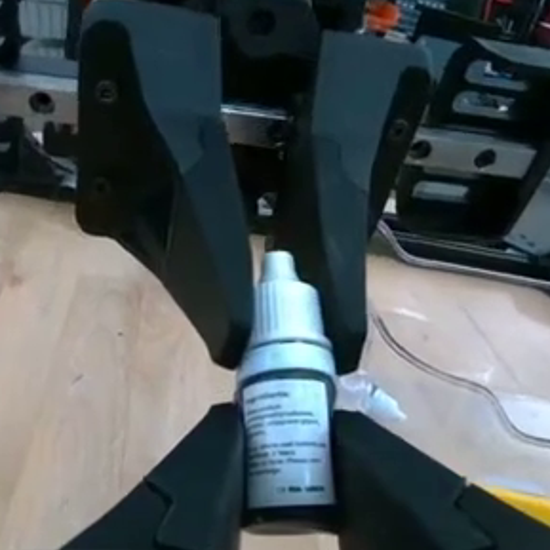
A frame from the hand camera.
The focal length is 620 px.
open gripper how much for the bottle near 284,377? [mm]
around 15 mm
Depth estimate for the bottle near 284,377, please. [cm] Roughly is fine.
around 10 cm
